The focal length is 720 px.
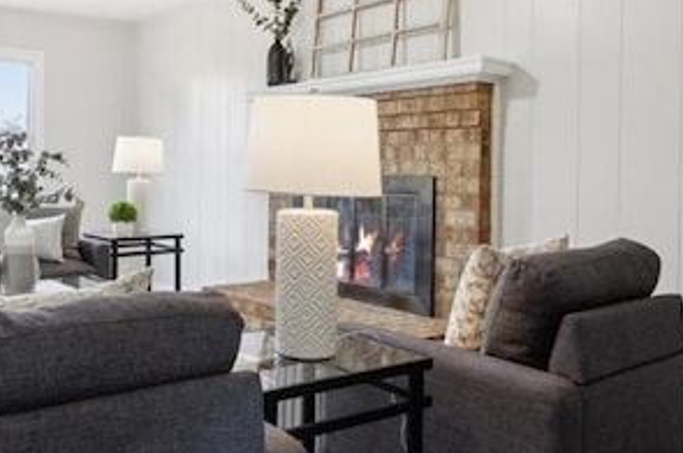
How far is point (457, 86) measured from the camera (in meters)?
3.83

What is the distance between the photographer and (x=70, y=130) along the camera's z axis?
251 inches

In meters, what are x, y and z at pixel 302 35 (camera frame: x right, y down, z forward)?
(-0.28, -1.31, 4.89)

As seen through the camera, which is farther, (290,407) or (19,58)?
(19,58)

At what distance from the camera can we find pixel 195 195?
19.5 ft

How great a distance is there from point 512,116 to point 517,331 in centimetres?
189

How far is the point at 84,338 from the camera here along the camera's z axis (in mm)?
1187

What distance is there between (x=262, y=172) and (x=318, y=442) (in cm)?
125

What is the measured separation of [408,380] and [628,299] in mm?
726

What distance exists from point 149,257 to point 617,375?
4.08 meters

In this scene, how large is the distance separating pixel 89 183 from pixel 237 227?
1.93 m

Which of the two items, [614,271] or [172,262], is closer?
[614,271]

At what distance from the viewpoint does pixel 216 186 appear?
5699 mm

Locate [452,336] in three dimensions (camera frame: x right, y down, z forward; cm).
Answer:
(34, 35, 246)

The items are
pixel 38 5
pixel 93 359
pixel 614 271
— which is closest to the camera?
pixel 93 359

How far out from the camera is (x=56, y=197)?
200 inches

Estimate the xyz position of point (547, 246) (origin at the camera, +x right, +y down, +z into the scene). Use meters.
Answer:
(0.69, 0.06, 2.69)

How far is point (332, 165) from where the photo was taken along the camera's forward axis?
2092mm

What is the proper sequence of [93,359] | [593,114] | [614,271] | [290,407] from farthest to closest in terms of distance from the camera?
1. [593,114]
2. [290,407]
3. [614,271]
4. [93,359]

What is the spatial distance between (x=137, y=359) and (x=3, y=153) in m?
2.86

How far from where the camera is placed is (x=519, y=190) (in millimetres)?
3822

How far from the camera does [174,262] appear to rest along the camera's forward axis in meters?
5.97
